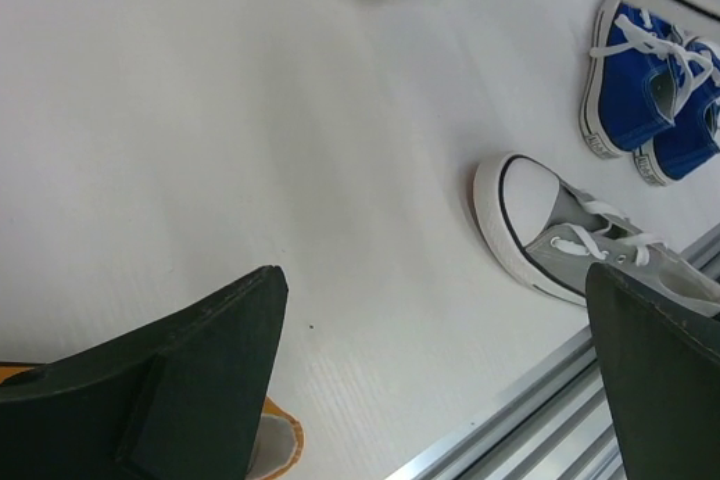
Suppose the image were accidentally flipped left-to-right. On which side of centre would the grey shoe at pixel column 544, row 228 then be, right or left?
left
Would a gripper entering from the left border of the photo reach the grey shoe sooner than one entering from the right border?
no
